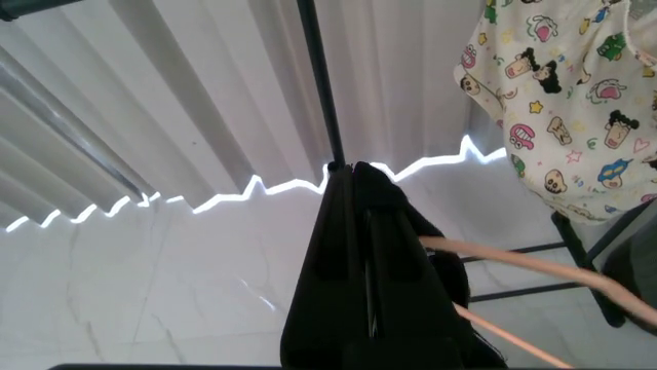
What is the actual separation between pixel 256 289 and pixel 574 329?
3.668 feet

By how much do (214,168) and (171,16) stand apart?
65.8cm

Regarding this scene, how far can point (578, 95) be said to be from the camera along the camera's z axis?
20.84 inches

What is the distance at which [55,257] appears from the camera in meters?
1.611

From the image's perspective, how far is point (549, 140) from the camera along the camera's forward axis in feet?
2.024

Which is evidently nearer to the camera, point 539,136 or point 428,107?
point 539,136

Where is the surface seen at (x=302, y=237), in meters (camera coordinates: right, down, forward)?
(-0.095, 0.206, 1.415)

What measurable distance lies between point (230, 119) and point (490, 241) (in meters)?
1.076

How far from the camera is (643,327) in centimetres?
98.5

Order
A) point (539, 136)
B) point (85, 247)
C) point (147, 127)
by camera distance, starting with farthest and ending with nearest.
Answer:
point (85, 247), point (147, 127), point (539, 136)

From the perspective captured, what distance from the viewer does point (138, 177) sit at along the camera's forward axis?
4.877 ft

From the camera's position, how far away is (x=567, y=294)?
1.100 m

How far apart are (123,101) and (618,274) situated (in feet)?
5.541

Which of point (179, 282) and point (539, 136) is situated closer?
point (539, 136)

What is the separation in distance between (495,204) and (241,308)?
110.0 cm

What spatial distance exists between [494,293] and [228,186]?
118.1cm

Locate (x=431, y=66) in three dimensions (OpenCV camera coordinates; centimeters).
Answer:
(33.9, -39.1, 104.2)

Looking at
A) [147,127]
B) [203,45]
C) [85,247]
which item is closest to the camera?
[203,45]

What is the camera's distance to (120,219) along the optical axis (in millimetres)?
1638

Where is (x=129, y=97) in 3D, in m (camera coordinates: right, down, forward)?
(-0.657, -0.313, 1.107)

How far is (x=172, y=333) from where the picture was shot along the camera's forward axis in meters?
1.317

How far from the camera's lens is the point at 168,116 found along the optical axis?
1.181m
